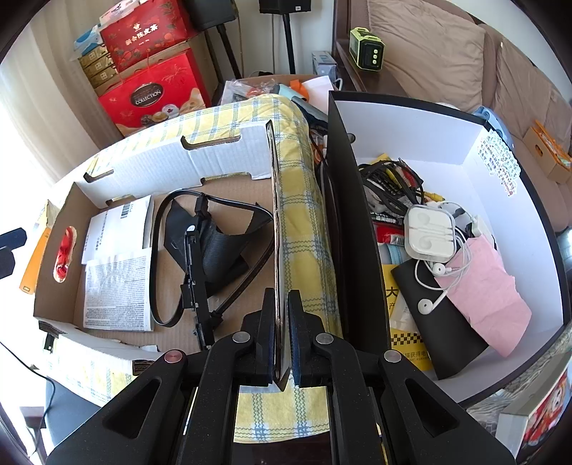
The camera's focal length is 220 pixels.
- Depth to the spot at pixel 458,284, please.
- Depth: 17.3 cm.
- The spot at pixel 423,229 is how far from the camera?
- Close to 19.6 cm.
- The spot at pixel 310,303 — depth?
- 15.0 cm from the camera.
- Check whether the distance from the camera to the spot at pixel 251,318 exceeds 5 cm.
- Yes
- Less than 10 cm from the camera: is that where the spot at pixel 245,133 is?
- No
